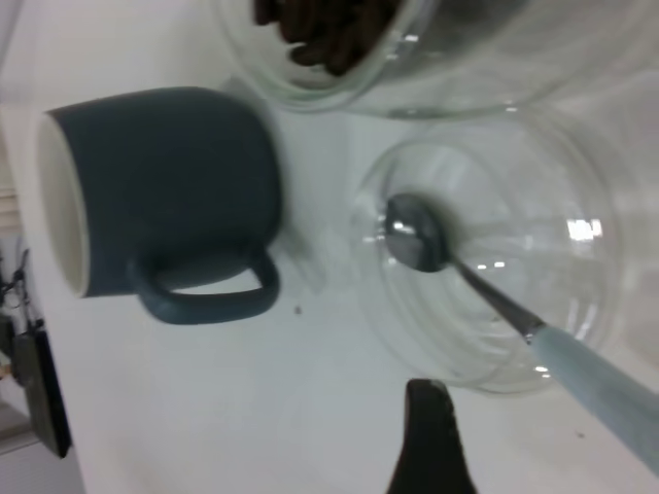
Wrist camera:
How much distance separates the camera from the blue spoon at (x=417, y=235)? 21.6 cm
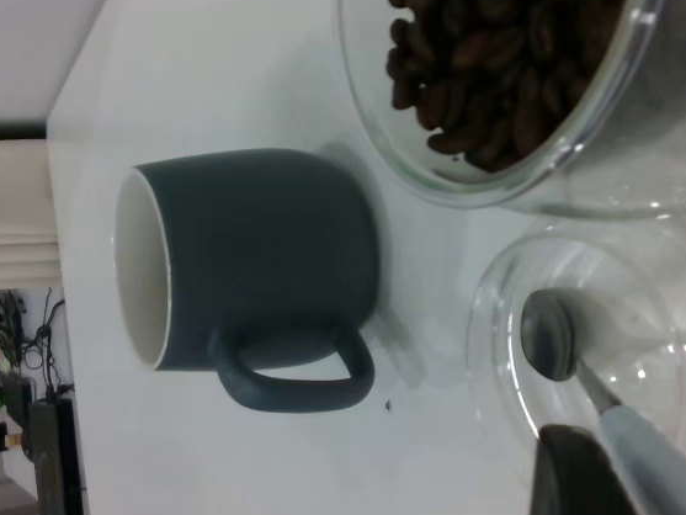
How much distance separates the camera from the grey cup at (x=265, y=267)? 26.9 cm
